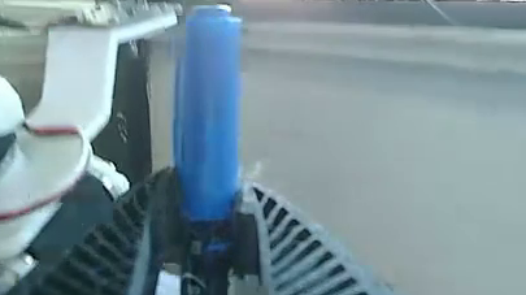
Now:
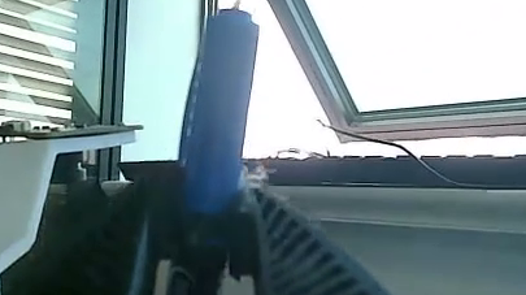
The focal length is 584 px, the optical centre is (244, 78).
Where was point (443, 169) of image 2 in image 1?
[454, 12]
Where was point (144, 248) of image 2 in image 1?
on the gripper
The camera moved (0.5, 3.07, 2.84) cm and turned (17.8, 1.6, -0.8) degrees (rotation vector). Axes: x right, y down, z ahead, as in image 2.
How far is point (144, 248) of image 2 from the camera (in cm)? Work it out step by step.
Same point in image 1: it moves with the camera, so can't triangulate
Estimated depth ≈ 10.4 cm
